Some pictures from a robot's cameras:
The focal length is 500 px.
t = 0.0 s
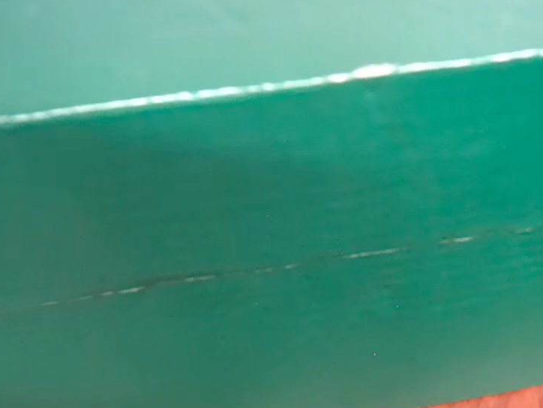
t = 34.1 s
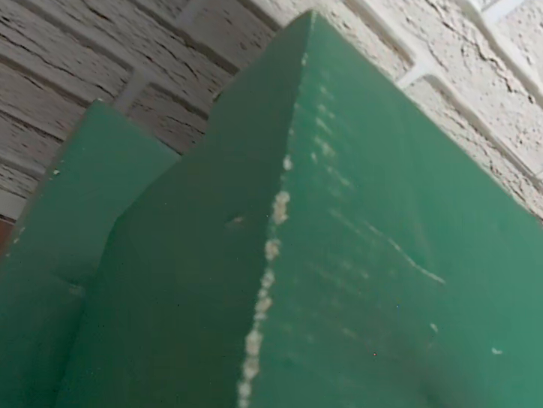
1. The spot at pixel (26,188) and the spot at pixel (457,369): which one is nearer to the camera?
The spot at pixel (457,369).
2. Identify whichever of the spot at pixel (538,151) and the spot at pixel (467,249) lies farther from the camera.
The spot at pixel (538,151).
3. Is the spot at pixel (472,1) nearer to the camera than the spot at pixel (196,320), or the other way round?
The spot at pixel (196,320).
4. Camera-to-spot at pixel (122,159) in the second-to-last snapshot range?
8.5 cm.
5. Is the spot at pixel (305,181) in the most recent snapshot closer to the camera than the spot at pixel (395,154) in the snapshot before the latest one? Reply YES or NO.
NO.
